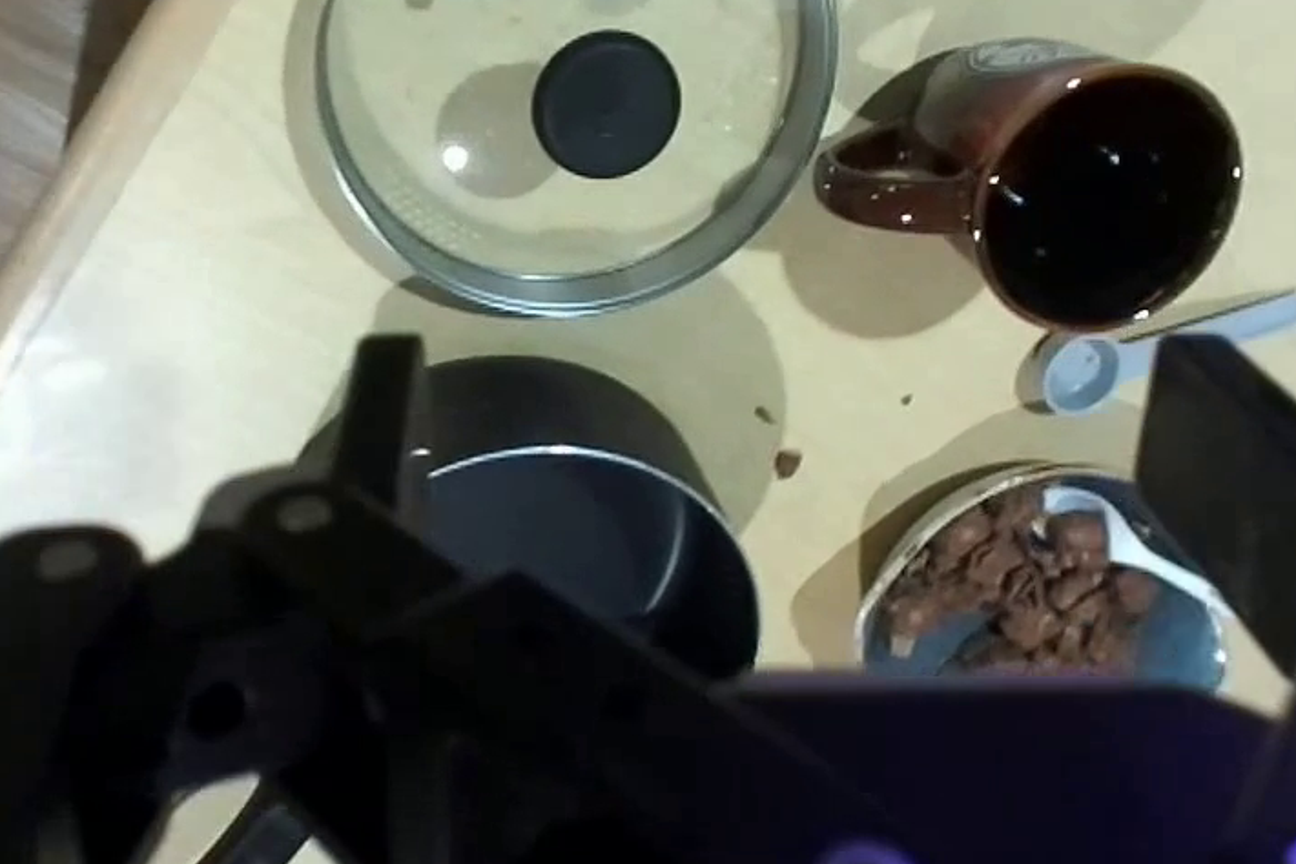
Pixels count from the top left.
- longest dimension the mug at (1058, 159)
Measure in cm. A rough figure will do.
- 13 cm
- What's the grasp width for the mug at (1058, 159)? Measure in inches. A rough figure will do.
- 3 in
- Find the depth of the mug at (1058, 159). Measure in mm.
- 531 mm
